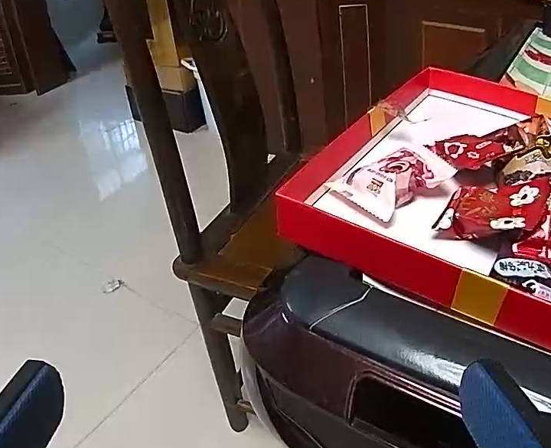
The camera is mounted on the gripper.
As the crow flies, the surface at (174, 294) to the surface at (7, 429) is 1.34 m.
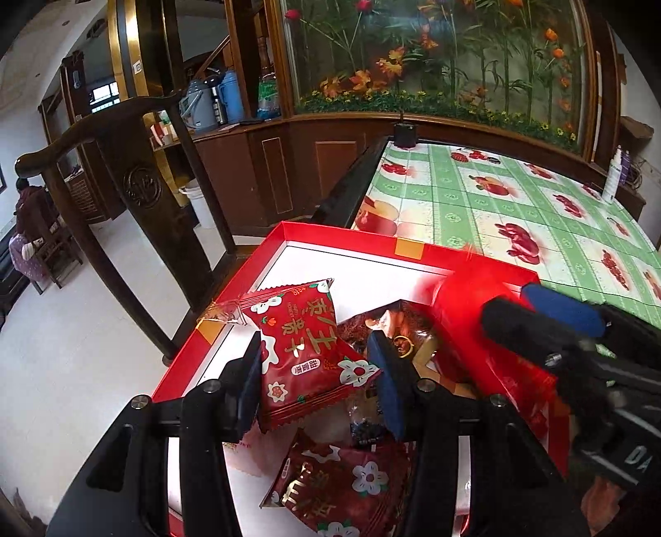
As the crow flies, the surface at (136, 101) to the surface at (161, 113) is 1.35 m.
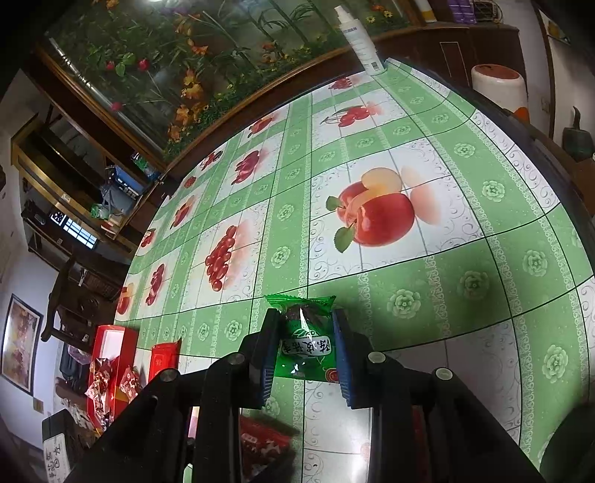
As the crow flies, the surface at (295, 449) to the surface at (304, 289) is 0.13 m.
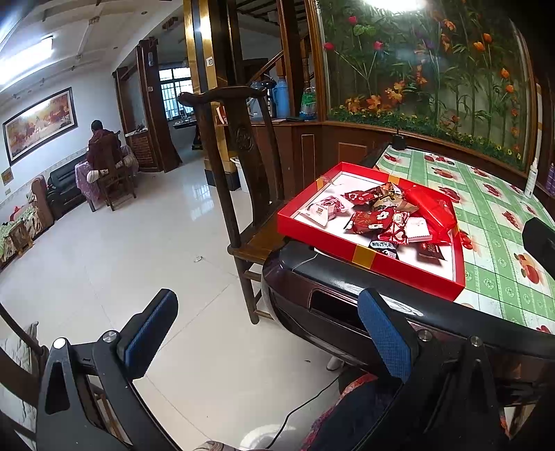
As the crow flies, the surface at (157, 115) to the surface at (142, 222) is 2.10 m.
